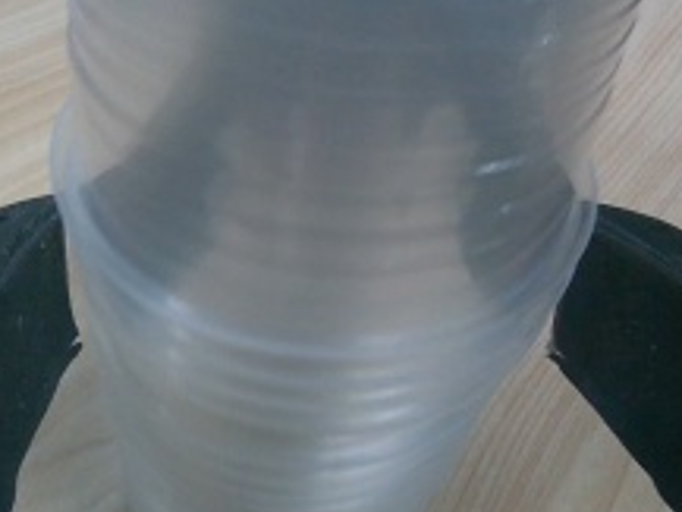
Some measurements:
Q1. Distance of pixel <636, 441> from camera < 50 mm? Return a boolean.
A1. false

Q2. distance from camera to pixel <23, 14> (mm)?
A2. Along the camera's viewing axis, pixel <23, 14> is 287 mm out.

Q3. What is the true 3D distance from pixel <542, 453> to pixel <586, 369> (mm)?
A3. Going straight from pixel <542, 453> to pixel <586, 369> covers 93 mm.

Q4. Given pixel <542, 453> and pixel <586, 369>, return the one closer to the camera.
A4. Looking at pixel <542, 453> and pixel <586, 369>, what sits nearer the lens is pixel <586, 369>.

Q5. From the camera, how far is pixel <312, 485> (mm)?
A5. The z-distance from the camera to pixel <312, 485> is 95 mm.

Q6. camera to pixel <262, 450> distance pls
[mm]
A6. The z-distance from the camera to pixel <262, 450> is 89 mm.

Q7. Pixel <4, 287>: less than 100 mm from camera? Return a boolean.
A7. true

